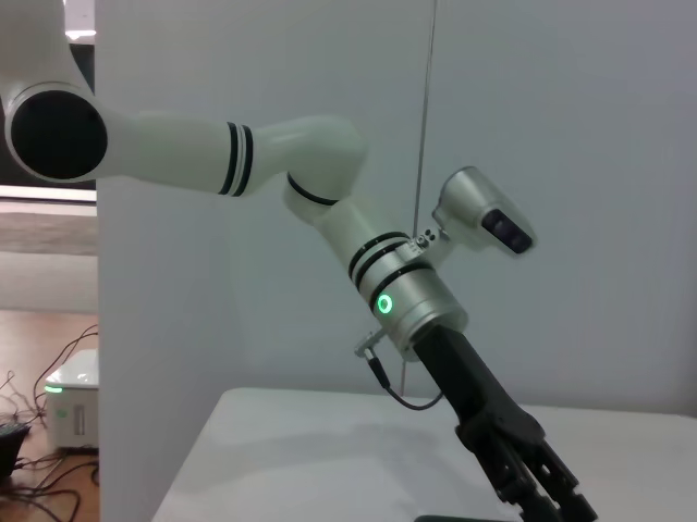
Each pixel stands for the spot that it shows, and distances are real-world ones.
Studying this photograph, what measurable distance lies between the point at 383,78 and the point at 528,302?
0.315 meters

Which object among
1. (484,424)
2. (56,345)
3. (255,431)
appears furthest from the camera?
(56,345)

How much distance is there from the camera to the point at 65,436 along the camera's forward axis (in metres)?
1.860

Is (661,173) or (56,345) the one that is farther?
(56,345)

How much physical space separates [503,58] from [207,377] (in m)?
0.512

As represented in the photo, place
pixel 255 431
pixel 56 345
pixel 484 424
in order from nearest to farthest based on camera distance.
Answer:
pixel 484 424, pixel 255 431, pixel 56 345

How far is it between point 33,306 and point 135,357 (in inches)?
101.00

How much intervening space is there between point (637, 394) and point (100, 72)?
2.421ft

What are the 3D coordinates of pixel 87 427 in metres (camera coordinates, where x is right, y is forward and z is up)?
(-0.748, 1.857, -0.461)

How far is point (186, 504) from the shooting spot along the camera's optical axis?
544mm

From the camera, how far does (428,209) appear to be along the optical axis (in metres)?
0.773

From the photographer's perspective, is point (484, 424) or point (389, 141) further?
point (389, 141)

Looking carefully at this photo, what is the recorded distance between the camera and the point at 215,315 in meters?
0.794

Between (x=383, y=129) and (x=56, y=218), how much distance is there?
3447 mm

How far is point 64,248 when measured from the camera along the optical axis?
11.960 ft

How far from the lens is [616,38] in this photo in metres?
0.736

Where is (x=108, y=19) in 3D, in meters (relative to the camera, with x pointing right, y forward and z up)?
(-0.271, 0.729, 0.268)

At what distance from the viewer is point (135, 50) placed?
2.408 ft

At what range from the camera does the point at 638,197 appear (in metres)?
0.772

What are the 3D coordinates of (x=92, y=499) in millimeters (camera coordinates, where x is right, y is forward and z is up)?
(-662, 1673, -596)

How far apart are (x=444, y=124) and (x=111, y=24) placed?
38.4 cm

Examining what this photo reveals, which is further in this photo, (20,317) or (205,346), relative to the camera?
(20,317)

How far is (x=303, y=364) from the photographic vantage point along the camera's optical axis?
80.8 centimetres
